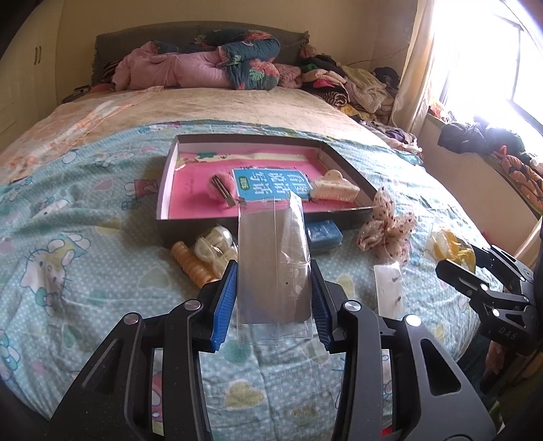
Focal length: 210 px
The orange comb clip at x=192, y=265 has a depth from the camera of 176 mm.
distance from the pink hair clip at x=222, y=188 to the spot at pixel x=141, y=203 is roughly 113 mm
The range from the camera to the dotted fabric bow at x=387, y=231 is 248 mm.
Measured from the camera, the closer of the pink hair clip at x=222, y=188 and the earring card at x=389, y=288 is the earring card.
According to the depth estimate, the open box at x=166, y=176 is 247 mm from the camera.
